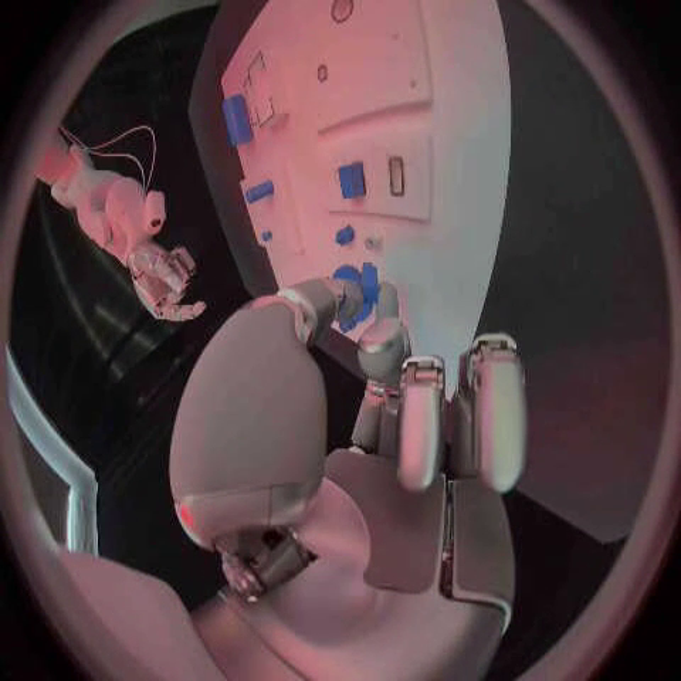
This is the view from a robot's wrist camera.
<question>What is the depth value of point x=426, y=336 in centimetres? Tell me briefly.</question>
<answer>It's 19.7 cm away.</answer>
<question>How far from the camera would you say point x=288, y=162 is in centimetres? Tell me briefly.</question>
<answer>It's 19.0 cm away.</answer>
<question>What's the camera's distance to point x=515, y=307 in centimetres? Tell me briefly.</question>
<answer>Approximately 11.5 cm.</answer>
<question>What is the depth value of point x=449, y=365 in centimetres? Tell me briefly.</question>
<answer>19.4 cm from the camera.</answer>
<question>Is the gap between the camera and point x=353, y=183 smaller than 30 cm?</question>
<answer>yes</answer>
